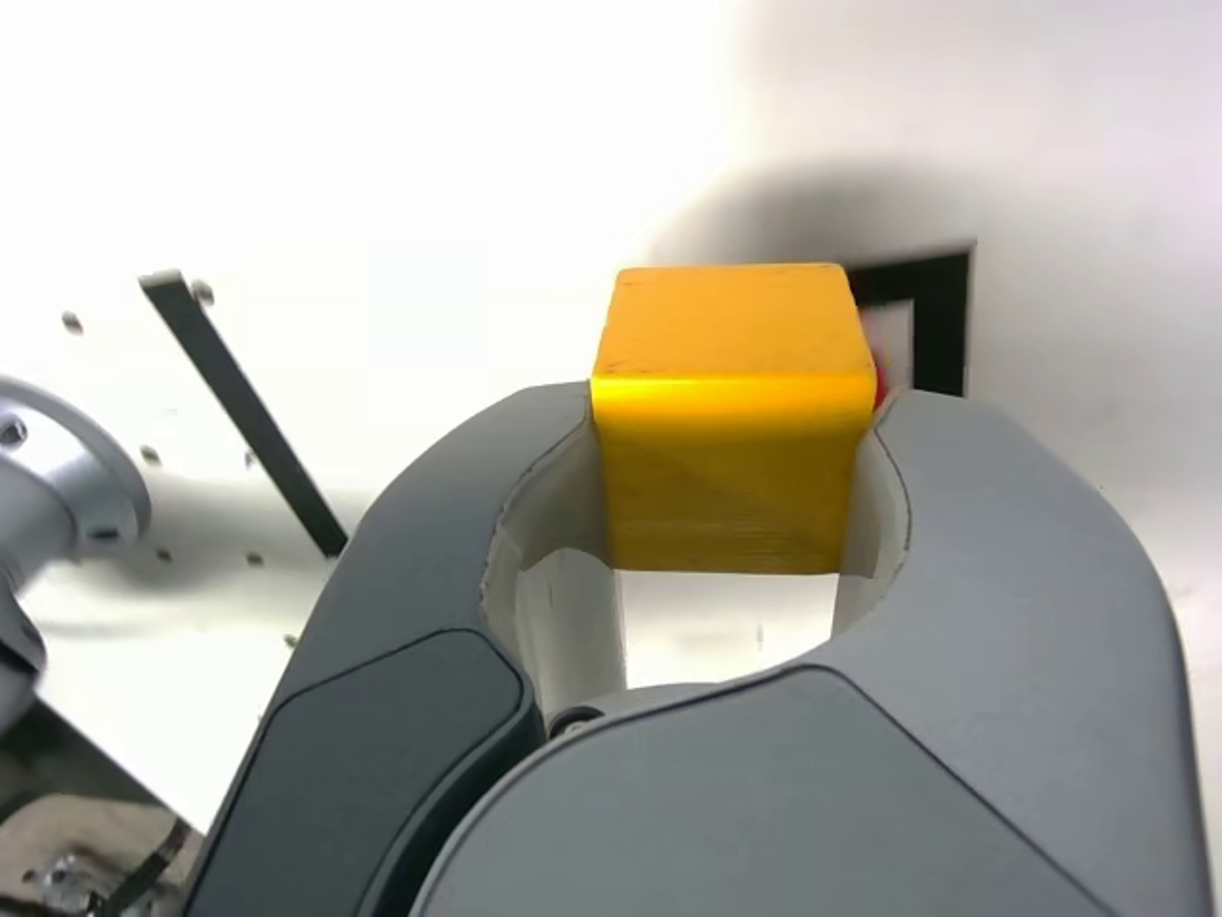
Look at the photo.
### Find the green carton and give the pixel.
Not in this picture

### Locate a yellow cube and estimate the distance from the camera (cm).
(726, 411), 10.2 cm

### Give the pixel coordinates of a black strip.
(239, 411)

